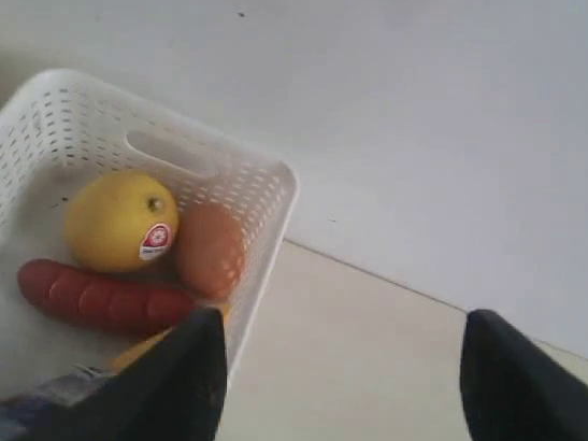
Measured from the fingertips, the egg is 0.20 meters away.
